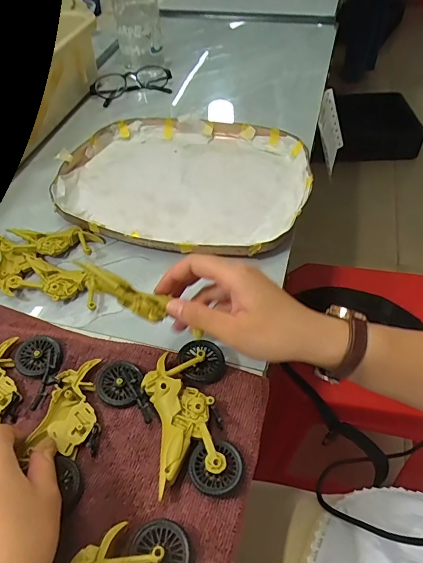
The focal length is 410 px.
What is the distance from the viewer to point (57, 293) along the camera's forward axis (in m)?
0.384

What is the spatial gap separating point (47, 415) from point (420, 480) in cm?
84.0

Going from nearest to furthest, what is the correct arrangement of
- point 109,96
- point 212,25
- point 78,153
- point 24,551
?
point 24,551 < point 78,153 < point 109,96 < point 212,25

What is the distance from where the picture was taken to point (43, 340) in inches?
13.50

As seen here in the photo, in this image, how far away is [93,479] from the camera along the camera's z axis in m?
0.280

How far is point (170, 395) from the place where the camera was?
29.8 centimetres

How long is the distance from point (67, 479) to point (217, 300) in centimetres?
17.1

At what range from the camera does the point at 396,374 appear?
0.287m

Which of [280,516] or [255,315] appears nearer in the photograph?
[255,315]

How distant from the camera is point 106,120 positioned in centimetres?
63.0

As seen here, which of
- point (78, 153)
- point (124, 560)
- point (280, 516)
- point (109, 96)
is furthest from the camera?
point (109, 96)

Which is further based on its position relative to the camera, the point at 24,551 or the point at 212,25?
the point at 212,25

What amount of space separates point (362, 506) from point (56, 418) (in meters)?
0.326

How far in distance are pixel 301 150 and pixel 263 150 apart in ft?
0.167

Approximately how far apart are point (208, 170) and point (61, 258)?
0.207 metres

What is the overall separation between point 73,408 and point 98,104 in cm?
49.7

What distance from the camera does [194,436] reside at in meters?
0.286

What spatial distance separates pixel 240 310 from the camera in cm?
28.9

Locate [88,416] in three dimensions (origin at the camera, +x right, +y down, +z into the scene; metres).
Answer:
(-0.093, 0.103, 0.304)

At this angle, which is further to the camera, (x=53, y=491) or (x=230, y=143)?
(x=230, y=143)

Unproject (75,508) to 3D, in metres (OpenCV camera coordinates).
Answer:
(-0.091, 0.152, 0.266)

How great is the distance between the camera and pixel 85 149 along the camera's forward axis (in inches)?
20.86

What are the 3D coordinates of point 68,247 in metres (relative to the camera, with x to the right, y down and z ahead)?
(-0.151, -0.036, 0.430)
